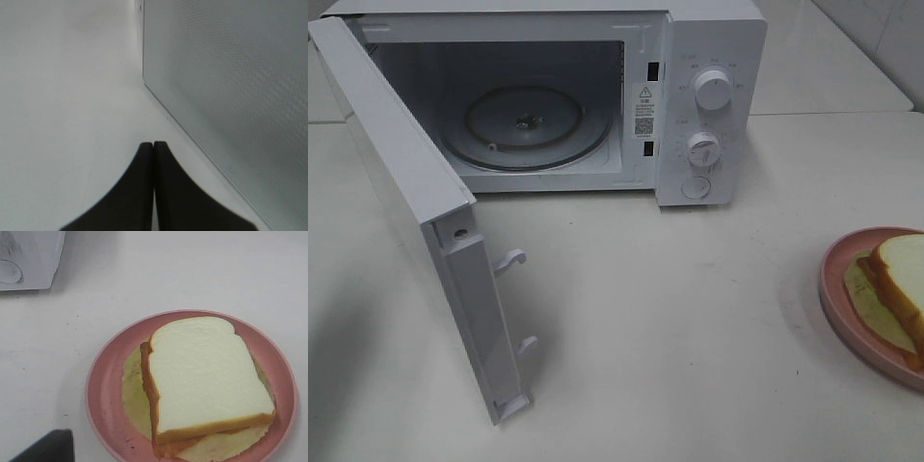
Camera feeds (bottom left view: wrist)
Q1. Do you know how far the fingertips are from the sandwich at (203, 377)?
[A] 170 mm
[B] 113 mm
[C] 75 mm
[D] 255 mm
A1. D

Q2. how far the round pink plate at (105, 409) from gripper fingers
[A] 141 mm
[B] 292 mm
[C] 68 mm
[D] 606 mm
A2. B

